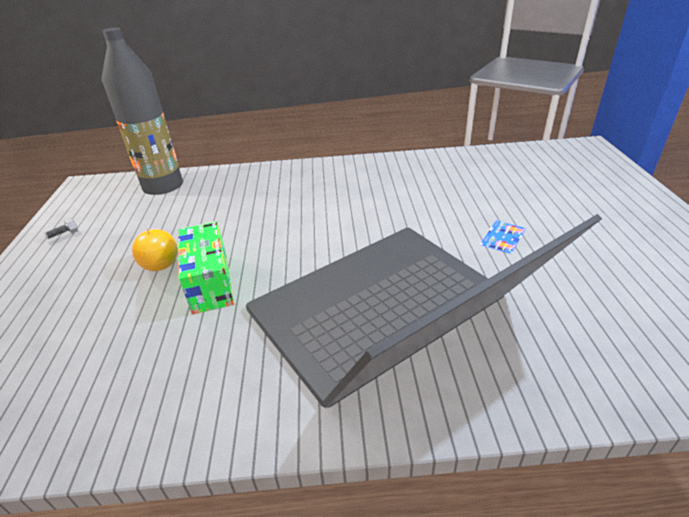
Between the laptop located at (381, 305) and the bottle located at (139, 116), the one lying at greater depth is the bottle.
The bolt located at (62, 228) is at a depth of 85.4 centimetres.
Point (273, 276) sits 73.9 centimetres from the camera.
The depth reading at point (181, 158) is 274.0 centimetres.
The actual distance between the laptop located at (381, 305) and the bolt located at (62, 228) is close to 62.3 centimetres.
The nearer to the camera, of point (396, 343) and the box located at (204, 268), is point (396, 343).
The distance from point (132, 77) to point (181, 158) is 201.3 centimetres.
